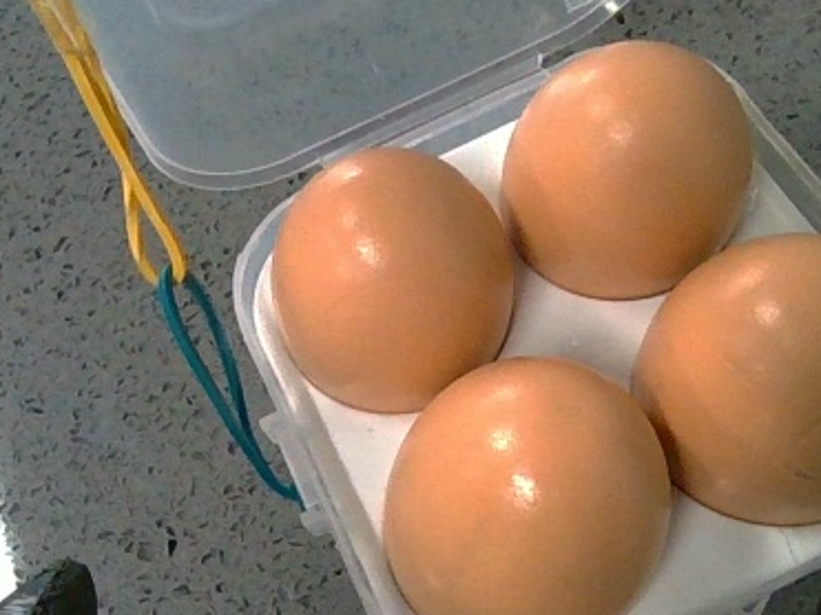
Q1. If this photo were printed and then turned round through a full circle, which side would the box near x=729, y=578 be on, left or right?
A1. right

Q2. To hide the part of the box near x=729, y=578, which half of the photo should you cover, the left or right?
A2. right

